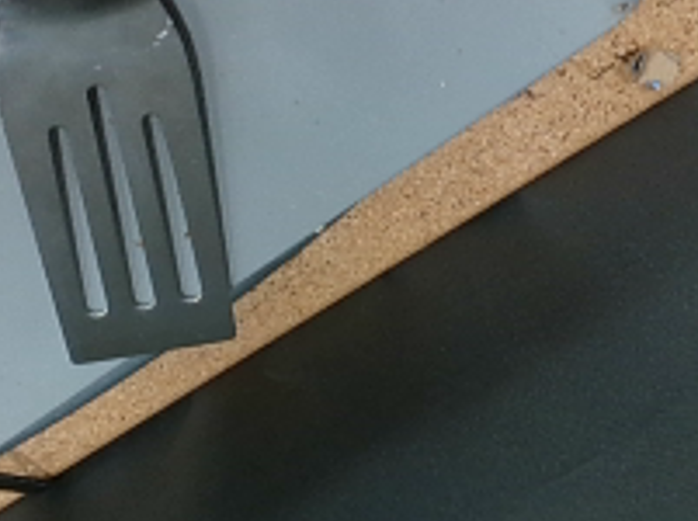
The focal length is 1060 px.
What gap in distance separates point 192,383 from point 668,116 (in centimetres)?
27.4

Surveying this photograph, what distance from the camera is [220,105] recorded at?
0.245 metres

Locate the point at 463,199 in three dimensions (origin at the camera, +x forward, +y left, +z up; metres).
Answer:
(0.531, -0.057, 0.030)

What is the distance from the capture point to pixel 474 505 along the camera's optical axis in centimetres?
38.9

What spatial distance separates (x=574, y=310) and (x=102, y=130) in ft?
0.834

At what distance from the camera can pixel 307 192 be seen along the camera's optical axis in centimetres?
25.8

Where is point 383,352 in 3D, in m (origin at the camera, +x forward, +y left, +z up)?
(0.491, -0.016, -0.043)

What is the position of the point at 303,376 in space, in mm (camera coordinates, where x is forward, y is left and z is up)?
(510, 22, -56)

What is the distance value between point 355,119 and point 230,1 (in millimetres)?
40

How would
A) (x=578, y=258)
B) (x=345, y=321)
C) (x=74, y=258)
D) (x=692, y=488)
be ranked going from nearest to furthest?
(x=74, y=258), (x=692, y=488), (x=578, y=258), (x=345, y=321)

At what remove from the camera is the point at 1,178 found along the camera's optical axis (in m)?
0.245

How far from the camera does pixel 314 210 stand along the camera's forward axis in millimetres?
260

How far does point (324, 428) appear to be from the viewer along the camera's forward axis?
47.2cm

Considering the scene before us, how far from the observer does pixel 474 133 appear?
51.5cm

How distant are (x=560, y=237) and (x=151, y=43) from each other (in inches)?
11.31

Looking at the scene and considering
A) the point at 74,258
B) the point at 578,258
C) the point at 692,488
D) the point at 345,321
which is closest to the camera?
the point at 74,258

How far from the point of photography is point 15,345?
0.265m

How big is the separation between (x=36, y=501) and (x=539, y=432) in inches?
11.56

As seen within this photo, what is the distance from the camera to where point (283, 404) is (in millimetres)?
503

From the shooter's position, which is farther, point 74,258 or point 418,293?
point 418,293

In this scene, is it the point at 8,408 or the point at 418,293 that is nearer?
the point at 8,408

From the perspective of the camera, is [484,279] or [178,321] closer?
[178,321]

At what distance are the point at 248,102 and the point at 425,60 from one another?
42mm
